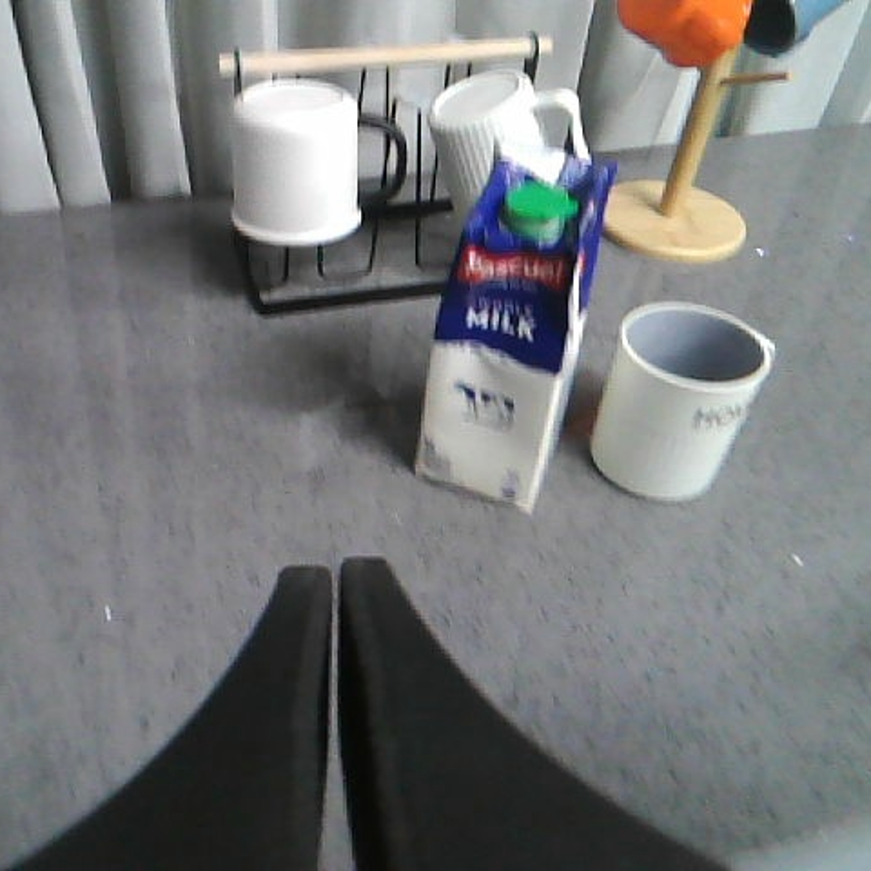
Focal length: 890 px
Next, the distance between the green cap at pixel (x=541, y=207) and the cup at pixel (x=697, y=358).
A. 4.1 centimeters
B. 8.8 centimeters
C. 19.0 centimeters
C
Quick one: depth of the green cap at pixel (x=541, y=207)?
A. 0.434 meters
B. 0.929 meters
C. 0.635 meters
A
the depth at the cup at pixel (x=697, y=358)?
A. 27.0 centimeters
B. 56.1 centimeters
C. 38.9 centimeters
B
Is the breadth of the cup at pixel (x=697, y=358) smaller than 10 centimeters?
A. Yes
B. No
A
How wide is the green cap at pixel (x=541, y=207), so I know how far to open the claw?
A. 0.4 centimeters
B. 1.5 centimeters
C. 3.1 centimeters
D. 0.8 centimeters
C
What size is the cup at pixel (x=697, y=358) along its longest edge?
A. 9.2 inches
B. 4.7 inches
B
